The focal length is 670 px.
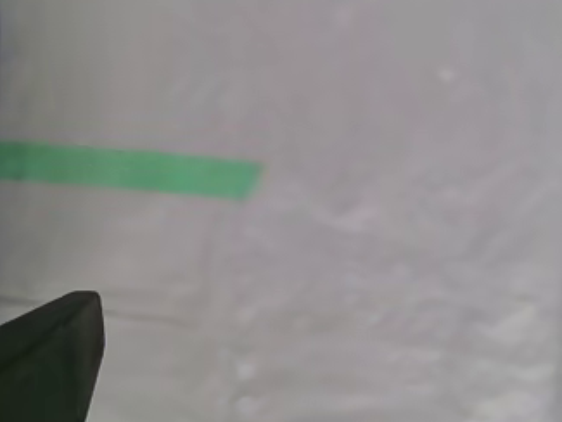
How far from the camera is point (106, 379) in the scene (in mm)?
337

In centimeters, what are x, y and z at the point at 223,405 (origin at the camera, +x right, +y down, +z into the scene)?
(-2.8, 9.8, 33.9)

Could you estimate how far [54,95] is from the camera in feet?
1.093

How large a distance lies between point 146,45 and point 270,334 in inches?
6.18

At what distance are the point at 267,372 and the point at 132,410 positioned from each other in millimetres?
70

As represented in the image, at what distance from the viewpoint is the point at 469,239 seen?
1.114 ft

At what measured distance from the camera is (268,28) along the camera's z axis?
1.095 feet

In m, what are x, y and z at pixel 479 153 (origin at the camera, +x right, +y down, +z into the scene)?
(0.101, -0.029, 0.338)

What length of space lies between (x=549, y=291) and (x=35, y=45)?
0.288 metres

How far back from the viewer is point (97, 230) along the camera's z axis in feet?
1.100

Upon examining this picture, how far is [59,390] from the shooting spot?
0.299ft

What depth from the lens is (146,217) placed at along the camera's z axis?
336 millimetres

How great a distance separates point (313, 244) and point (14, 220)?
14.9 cm

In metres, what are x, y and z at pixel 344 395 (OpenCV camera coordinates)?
(0.033, 0.093, 0.340)

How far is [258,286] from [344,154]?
0.259ft

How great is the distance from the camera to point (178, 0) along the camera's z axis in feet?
1.091

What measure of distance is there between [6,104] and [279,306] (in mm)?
169

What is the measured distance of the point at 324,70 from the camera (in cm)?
33.5
